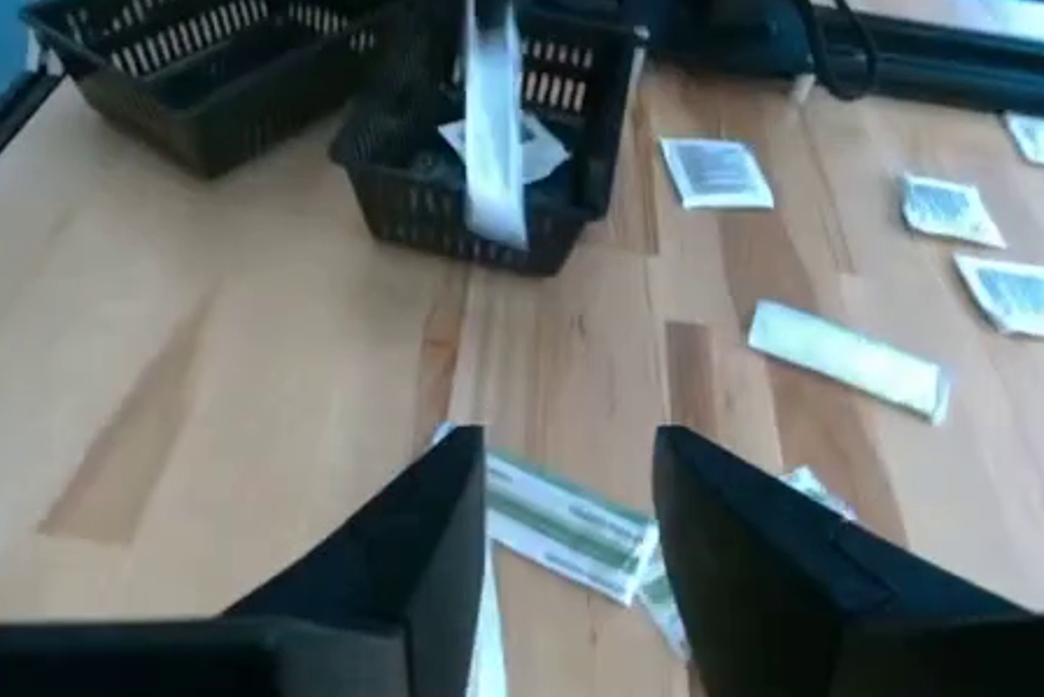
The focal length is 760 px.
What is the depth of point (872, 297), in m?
0.363
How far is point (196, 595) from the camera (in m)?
0.237
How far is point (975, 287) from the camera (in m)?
0.373
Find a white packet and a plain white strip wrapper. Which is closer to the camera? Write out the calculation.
White packet: pixel (947, 210), depth ~ 41.2 cm
Plain white strip wrapper: pixel (798, 336), depth ~ 33.8 cm
Depths: 33.8 < 41.2
Answer: plain white strip wrapper
